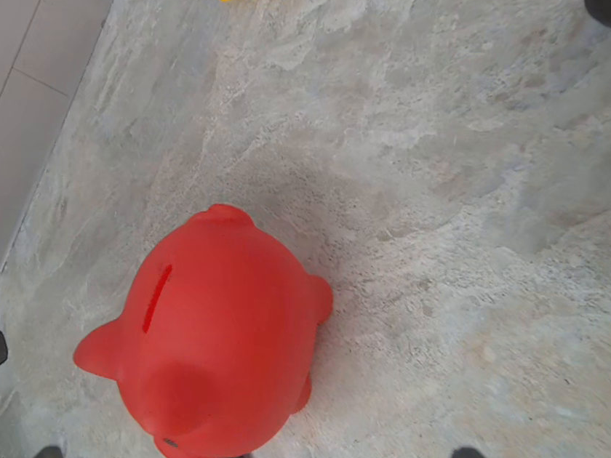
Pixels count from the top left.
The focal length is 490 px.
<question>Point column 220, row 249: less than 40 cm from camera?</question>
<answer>yes</answer>
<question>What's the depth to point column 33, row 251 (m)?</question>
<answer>0.522 m</answer>
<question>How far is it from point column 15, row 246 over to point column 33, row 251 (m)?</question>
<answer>0.049 m</answer>
